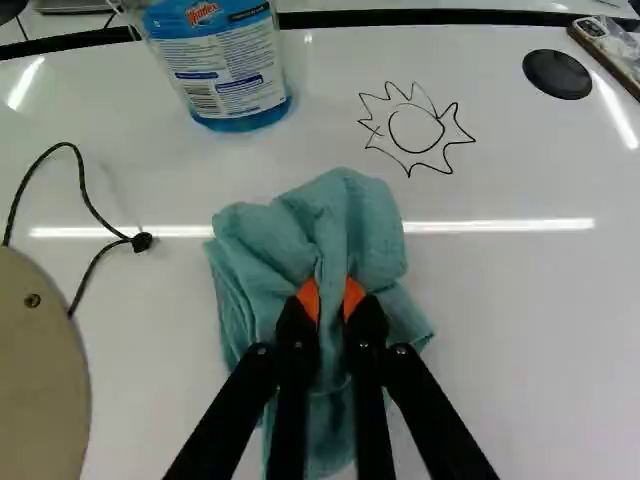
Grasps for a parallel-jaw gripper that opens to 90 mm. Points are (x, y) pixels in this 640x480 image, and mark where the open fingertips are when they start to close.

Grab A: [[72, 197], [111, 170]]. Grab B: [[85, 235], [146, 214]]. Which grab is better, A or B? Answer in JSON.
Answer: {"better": "B", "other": "misses"}

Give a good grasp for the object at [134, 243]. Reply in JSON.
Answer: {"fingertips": [[105, 236], [129, 215]]}

